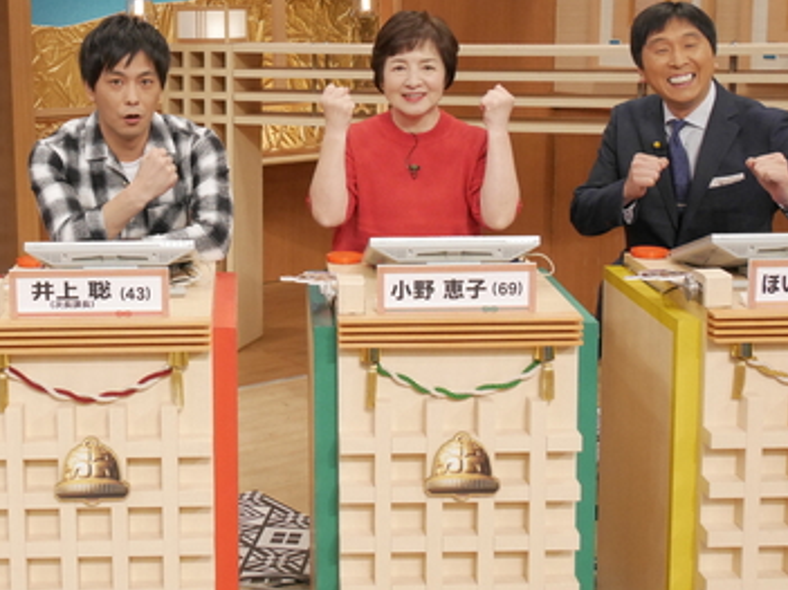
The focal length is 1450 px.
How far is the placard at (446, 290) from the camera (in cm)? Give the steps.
Opposite edges: (377, 288), (535, 286)
Physical size ≈ 30.2 cm
Size in the image = √((535 − 377)² + (288 − 286)²) = 158 px
Distance = focal length × physical size / size in the image = 1450 × 30.2 / 158 = 277.2 cm
